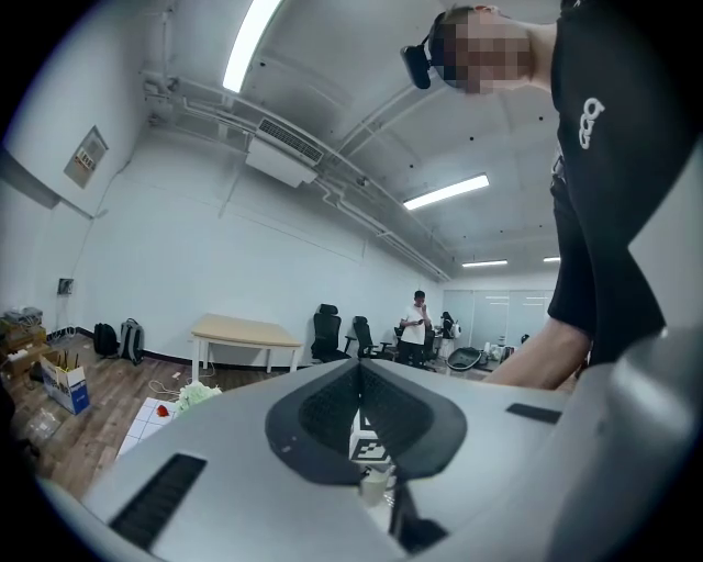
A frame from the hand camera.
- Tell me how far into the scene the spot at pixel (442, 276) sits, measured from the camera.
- It's roughly 5184 millimeters from the lens.
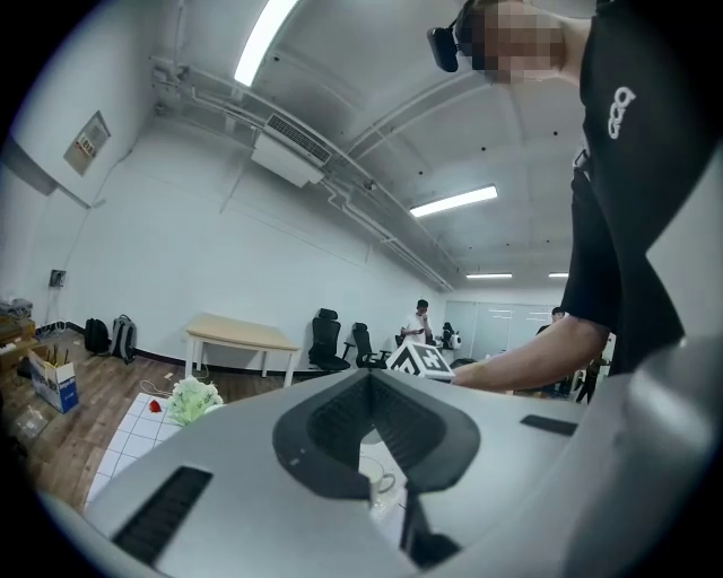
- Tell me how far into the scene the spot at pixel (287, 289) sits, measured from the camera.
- It's roughly 2450 millimeters from the lens.
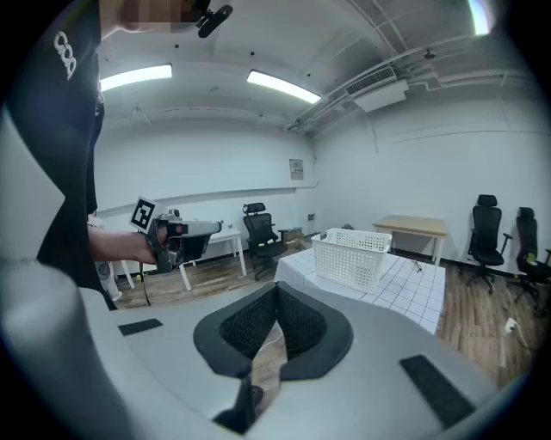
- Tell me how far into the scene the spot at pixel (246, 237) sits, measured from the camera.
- It's roughly 2935 millimeters from the lens.
